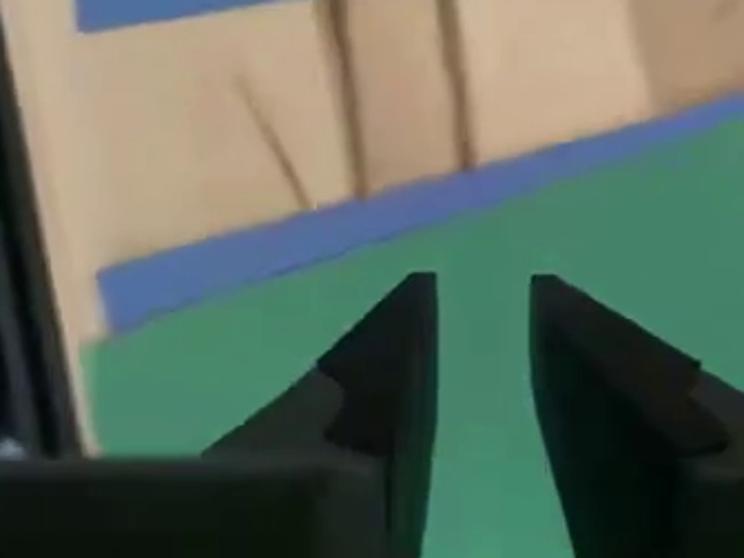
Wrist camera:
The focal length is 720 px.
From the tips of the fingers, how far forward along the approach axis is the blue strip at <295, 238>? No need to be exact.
~9 cm
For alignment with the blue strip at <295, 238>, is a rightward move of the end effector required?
No
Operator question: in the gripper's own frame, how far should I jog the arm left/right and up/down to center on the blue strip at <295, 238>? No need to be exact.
Left 5 cm and down 3 cm
